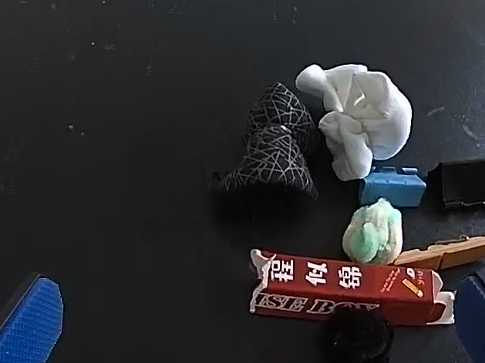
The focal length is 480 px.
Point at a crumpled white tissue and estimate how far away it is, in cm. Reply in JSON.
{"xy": [361, 121], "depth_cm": 21.9}
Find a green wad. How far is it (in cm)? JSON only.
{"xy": [374, 233], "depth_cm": 19.7}
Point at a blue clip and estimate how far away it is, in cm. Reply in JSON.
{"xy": [395, 186], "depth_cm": 22.1}
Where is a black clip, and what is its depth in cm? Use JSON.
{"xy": [473, 183], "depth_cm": 22.6}
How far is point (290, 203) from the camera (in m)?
0.226
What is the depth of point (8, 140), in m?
0.241
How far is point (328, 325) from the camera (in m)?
0.177
